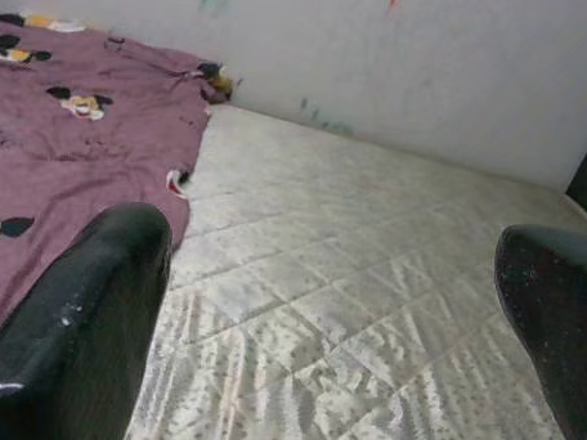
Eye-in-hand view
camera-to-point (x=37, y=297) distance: 6.8 cm
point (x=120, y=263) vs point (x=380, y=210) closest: point (x=120, y=263)
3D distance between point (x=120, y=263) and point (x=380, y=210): 105.6 cm
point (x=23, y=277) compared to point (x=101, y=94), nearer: point (x=23, y=277)
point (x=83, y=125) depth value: 100.8 cm
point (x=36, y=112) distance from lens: 99.1 cm
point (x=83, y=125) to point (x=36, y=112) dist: 8.4 cm
